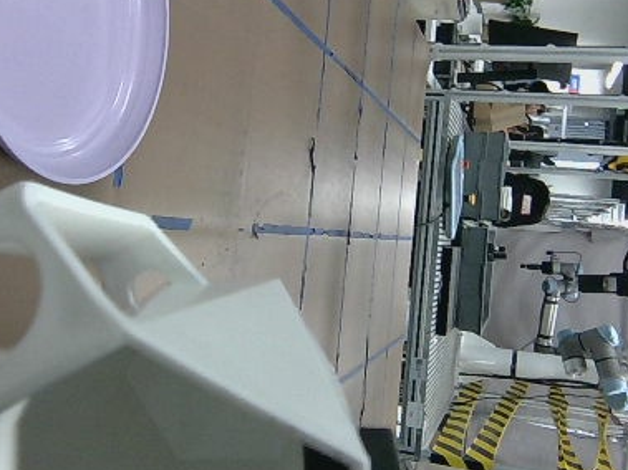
**Question:** Which sits in front relative to the camera, point 358,280 or point 270,197?
**Answer:** point 270,197

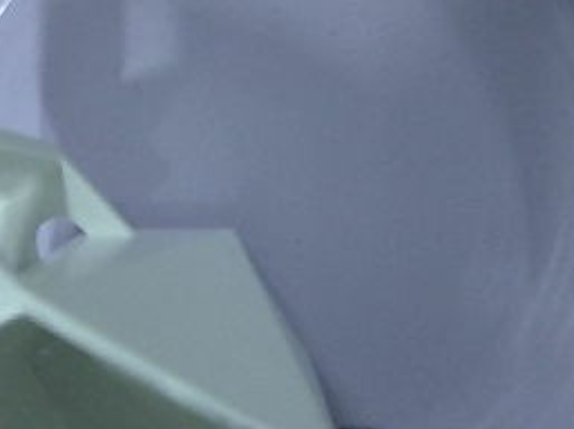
**Question:** Which sits in front relative to the camera, point 119,97 or point 271,336?
**Answer:** point 271,336

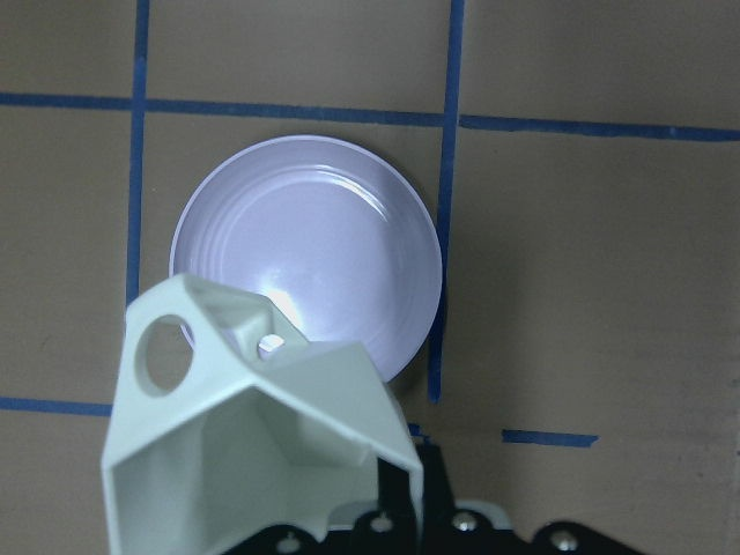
**Question:** Which sits in front relative to the camera, point 224,365 or point 531,127?
**Answer:** point 224,365

